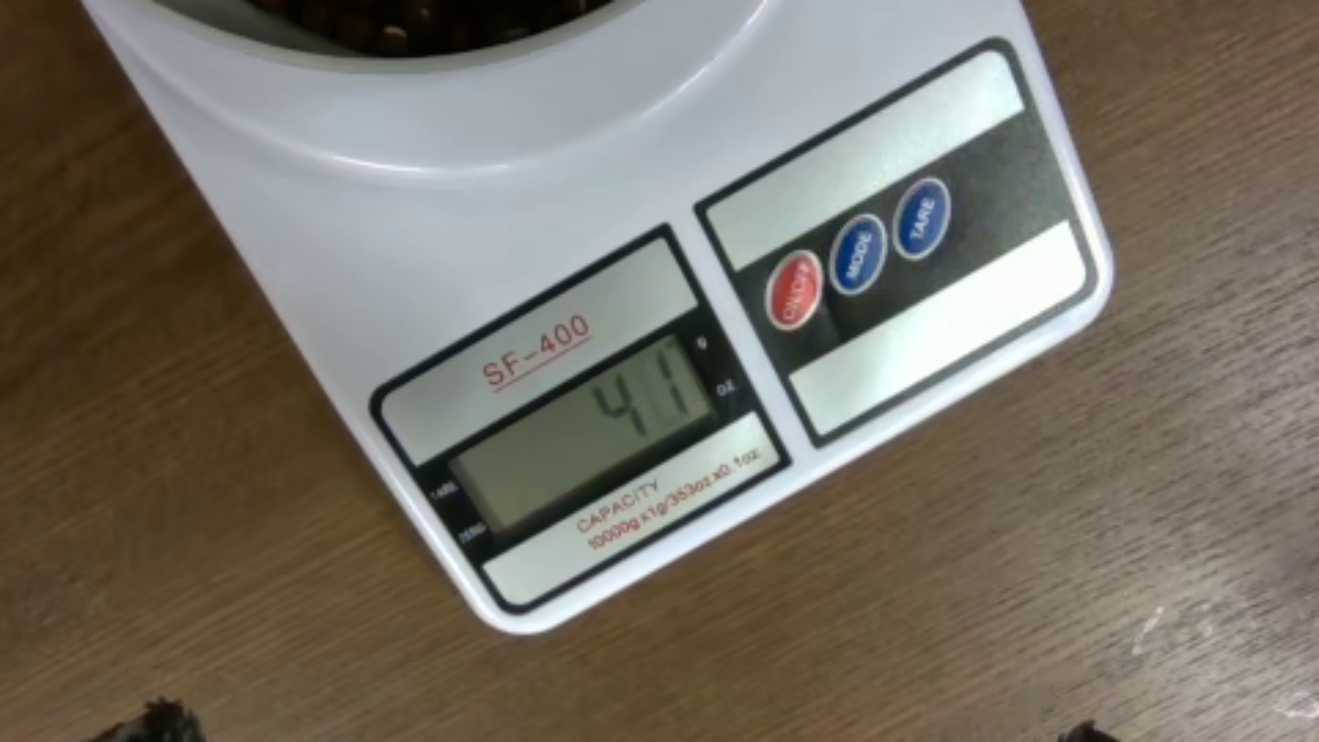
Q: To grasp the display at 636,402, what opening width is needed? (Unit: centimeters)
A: 1.7 cm
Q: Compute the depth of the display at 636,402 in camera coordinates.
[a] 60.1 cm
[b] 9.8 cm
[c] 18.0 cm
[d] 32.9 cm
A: [c] 18.0 cm
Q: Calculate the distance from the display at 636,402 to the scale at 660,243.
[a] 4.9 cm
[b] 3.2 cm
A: [b] 3.2 cm
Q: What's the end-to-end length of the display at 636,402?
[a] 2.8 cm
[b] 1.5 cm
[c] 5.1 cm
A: [c] 5.1 cm
